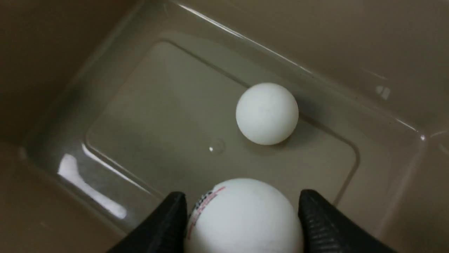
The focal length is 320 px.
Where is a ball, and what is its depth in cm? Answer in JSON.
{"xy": [243, 220], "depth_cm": 9.2}
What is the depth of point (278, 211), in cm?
9.7
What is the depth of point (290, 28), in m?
0.217
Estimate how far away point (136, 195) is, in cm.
21.5
